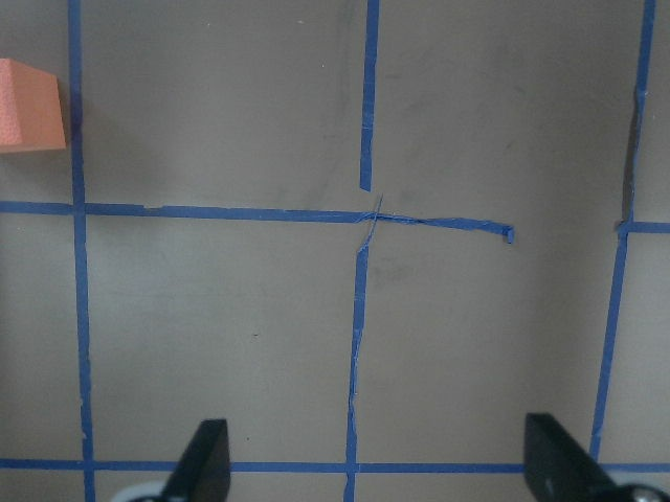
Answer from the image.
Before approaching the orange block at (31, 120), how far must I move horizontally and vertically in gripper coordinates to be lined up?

Left: 24.0 cm / up: 13.4 cm

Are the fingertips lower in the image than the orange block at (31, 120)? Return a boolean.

True

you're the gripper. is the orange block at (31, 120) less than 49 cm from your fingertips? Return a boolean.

True

